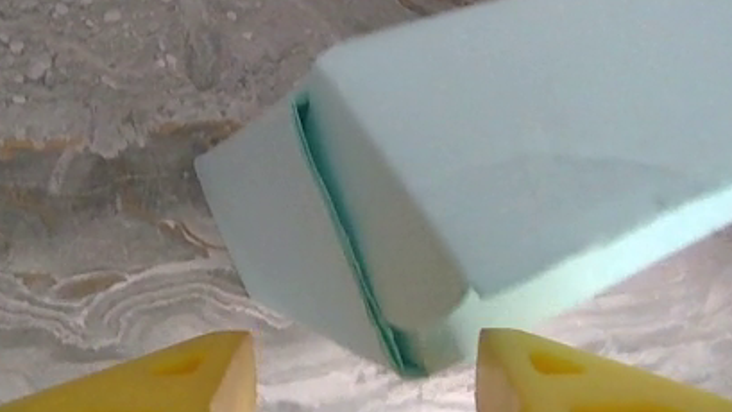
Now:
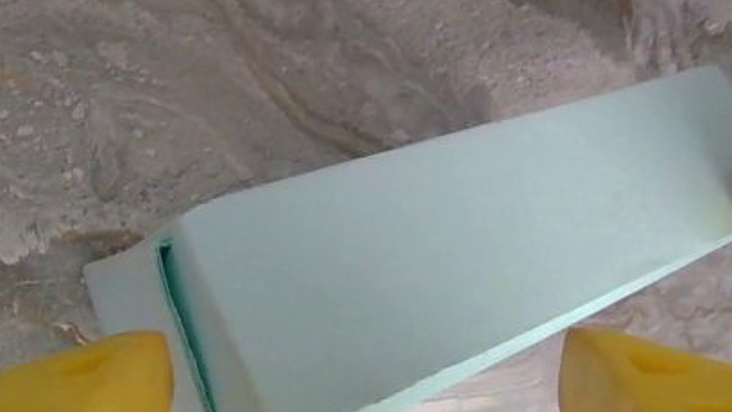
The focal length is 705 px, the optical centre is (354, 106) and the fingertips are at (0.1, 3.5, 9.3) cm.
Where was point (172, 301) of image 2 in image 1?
[316, 169]
